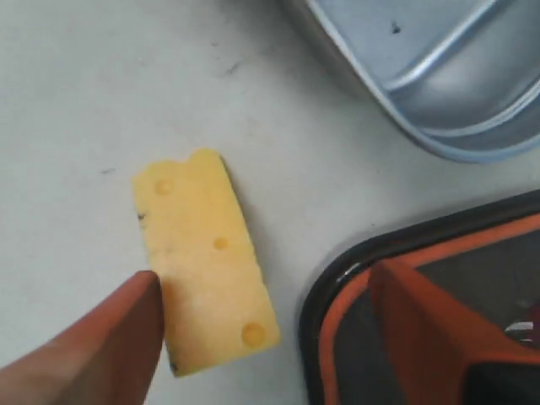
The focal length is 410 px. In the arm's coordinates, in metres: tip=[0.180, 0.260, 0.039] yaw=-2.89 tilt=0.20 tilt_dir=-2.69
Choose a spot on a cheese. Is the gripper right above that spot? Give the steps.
Cheese: at (220, 316)
Spot straight below the gripper: (270, 291)
Offset right in the image ≈ -0.016 m
Offset up in the image ≈ -0.005 m
Image right, in the arm's axes = (cos(yaw), sin(yaw)) = (cos(-2.89), sin(-2.89)) = (-0.969, -0.249)
Image up, in the arm's axes = (-sin(yaw), cos(yaw)) = (0.249, -0.969)
Move = offset right × image right + offset up × image up = -0.016 × (-0.969, -0.249) + (-0.005) × (0.249, -0.969) = (0.014, 0.009) m
Goal = tip + move = (0.180, 0.260) + (0.014, 0.009) = (0.194, 0.269) m
Length of the move = √(0.014² + 0.009²) = 0.017 m
Lined up (within 0.02 m)? 0.017 < 0.02, so yes
